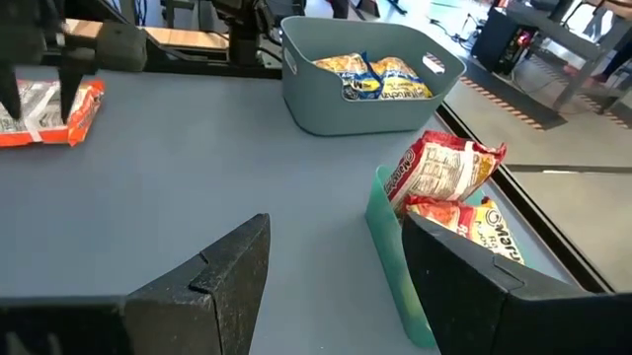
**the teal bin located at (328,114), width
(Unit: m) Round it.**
About 0.29 m

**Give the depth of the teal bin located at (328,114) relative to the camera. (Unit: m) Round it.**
About 0.47 m

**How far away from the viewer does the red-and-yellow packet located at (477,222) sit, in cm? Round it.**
About 32 cm

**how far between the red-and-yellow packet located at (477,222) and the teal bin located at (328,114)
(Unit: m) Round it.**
About 0.25 m

